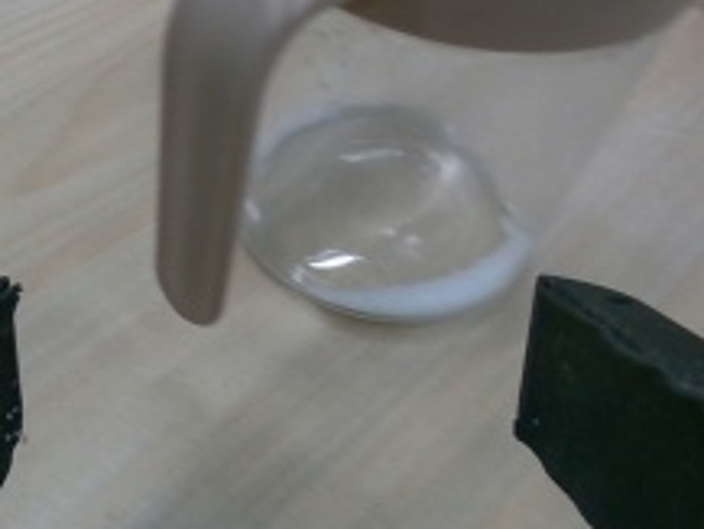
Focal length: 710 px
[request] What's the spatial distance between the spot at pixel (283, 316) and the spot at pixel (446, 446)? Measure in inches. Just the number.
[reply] 1.8
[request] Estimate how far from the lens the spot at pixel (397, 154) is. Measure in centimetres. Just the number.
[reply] 20.8
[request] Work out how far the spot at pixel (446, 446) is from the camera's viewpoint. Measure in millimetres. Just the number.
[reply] 155
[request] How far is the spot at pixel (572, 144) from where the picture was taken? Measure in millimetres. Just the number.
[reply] 224
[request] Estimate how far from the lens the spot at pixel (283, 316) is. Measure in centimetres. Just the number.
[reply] 16.7
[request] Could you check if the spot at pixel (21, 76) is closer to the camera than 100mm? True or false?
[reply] false
